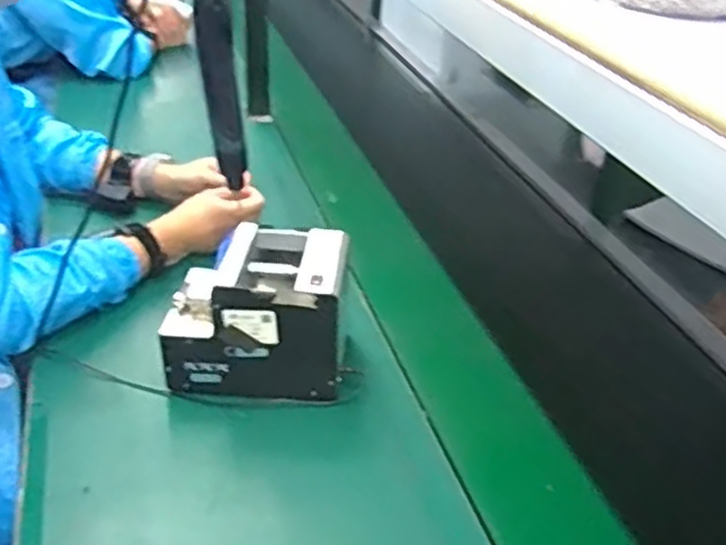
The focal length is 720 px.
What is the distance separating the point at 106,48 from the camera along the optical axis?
5.505 feet

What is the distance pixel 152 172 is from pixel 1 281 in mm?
375

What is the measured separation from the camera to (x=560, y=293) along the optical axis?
171.1 cm

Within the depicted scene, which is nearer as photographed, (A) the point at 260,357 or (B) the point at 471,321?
(A) the point at 260,357

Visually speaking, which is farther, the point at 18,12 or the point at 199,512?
the point at 18,12

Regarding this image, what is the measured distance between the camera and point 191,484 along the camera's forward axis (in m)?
0.710

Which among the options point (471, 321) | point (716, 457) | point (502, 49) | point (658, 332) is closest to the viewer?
point (471, 321)

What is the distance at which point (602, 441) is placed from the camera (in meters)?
1.489

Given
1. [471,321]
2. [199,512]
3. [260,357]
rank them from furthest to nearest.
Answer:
[471,321]
[260,357]
[199,512]

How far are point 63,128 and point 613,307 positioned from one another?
3.743 feet

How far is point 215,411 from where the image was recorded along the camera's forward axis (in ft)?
2.604

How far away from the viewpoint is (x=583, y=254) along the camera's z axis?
1.699 meters

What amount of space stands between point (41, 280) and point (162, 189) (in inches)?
13.76

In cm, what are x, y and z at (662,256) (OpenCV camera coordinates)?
(97.7, -4.9, 225.3)

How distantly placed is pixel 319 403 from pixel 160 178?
1.752 feet

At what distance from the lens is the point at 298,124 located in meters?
1.545

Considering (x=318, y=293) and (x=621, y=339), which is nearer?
(x=318, y=293)

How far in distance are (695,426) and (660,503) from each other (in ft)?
0.564

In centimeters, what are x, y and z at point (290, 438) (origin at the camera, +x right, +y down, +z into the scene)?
(-7.2, 17.4, 76.2)

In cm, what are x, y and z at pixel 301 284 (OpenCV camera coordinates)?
(-5.9, 1.4, 74.7)

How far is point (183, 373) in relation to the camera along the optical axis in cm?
79.7

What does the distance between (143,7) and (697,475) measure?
5.583 ft

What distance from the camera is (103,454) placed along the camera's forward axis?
2.415 ft
